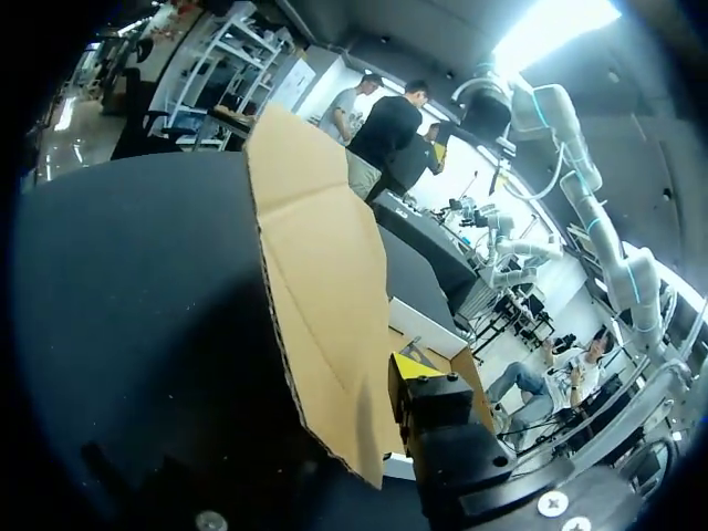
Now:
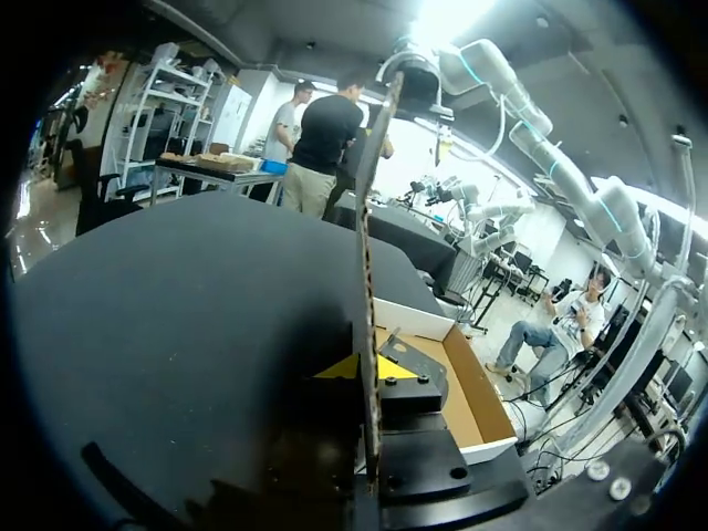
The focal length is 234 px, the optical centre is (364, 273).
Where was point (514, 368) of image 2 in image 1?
[498, 407]
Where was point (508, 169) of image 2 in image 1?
[545, 212]
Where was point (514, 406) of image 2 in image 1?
hidden
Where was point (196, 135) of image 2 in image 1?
[252, 96]
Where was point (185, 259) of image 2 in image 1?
[220, 210]
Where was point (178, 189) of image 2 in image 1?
[222, 144]
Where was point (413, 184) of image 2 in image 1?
[451, 201]
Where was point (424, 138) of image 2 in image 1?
[473, 160]
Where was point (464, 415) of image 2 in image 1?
hidden
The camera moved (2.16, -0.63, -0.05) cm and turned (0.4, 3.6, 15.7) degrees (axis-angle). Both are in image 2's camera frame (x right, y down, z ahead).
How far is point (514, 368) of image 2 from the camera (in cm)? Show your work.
Match in image 1: (498, 407)
Lens distortion: too large to triangulate
Estimated depth ≈ 165.3 cm
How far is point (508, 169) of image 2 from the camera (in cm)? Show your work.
Match in image 1: (545, 212)
Lens distortion: too large to triangulate
Estimated depth ≈ 405.7 cm
